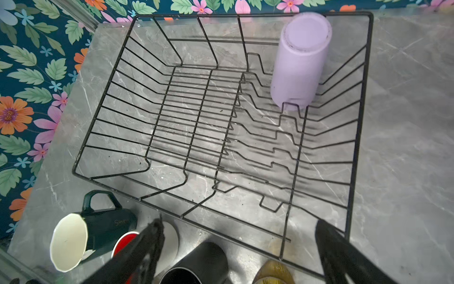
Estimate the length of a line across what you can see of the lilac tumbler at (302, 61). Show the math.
Actual span ~ 6.3 cm
Endpoints: (276, 55), (323, 67)
Apparent span = sqrt((323 - 276)**2 + (67 - 55)**2) = 49 px
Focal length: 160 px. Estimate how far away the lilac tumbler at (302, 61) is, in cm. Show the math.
Distance = focal length * actual span / apparent span = 160 * 6.3 / 49 = 20.6 cm
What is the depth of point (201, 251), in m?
0.280
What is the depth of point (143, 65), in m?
0.479
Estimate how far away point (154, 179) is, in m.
0.384
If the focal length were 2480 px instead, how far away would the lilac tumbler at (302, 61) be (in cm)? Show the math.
Distance = focal length * actual span / apparent span = 2480 * 6.3 / 49 = 318.9 cm
